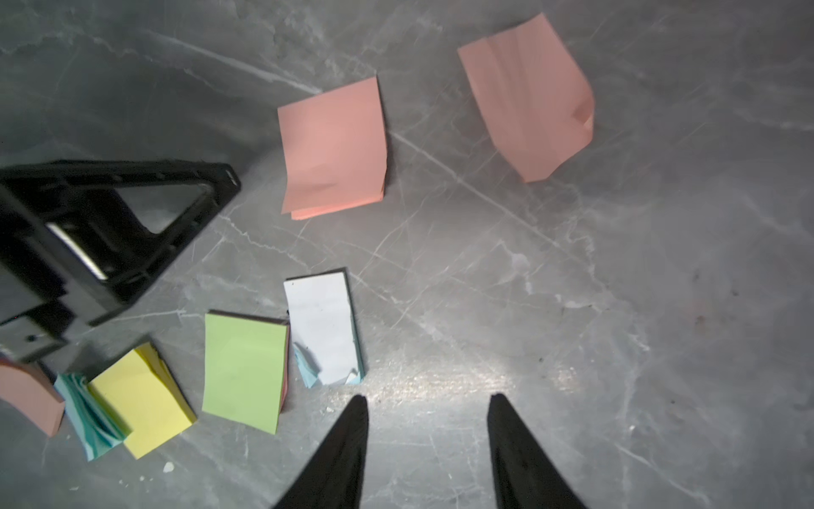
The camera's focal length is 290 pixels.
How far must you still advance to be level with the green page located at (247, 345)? 10.9 centimetres
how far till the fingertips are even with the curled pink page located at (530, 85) 13.4 centimetres
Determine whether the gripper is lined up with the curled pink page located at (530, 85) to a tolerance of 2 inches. no
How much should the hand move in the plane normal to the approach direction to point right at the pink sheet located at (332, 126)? 6.3 centimetres to the left / 7.0 centimetres up
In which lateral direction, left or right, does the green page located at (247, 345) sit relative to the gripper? left
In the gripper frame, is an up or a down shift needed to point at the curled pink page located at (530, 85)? up
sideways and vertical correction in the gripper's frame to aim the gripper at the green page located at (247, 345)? 14.1 centimetres to the left / 8.1 centimetres down
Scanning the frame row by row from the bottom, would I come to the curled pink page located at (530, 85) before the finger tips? no
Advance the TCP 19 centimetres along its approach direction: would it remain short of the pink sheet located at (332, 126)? no
